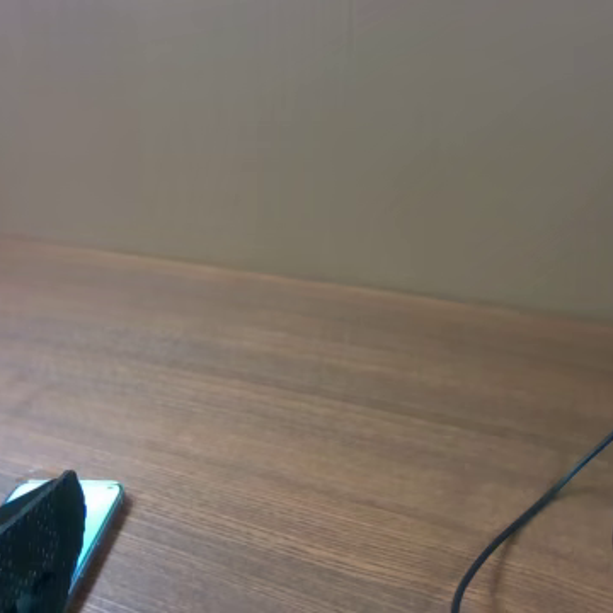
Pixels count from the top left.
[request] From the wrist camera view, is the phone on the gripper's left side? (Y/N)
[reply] Y
